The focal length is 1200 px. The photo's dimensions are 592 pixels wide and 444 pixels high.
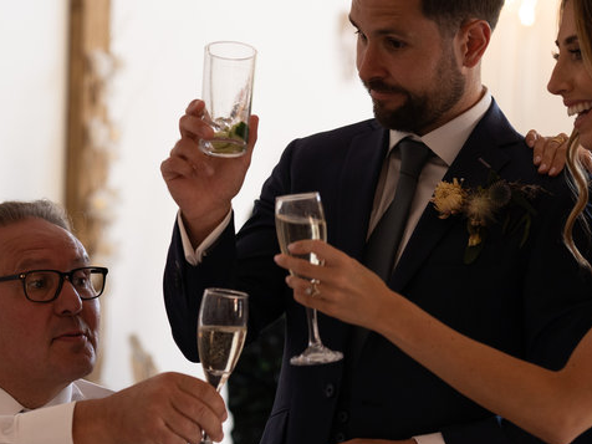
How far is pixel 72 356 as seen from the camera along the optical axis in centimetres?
200

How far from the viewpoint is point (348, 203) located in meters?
2.02

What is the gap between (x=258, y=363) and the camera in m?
3.93

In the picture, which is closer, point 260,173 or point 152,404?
point 152,404

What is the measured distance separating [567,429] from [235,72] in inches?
28.3

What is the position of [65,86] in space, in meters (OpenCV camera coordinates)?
(-1.08, -0.64, 5.64)

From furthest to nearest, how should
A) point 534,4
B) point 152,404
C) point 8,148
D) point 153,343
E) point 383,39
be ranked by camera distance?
point 534,4, point 153,343, point 8,148, point 383,39, point 152,404

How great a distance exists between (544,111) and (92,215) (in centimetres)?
475

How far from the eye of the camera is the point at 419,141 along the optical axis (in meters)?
2.01

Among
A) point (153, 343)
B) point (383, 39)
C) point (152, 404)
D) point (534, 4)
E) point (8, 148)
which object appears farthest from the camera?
point (534, 4)

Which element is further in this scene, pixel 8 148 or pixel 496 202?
pixel 8 148

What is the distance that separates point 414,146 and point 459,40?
0.62 feet

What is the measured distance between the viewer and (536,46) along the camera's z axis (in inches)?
372

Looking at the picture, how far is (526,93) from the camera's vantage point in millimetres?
9359

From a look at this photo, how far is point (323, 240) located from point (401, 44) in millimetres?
485

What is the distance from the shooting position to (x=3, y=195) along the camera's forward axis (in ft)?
17.0

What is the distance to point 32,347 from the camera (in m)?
1.99

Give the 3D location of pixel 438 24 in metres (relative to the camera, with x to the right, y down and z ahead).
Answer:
(0.23, -0.32, 1.95)

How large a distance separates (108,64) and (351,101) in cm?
272

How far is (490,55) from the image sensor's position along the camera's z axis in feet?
31.1

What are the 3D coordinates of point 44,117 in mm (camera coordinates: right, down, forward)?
(-1146, -475, 5469)

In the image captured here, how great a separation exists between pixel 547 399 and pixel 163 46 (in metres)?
4.63

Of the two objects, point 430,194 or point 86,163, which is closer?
point 430,194
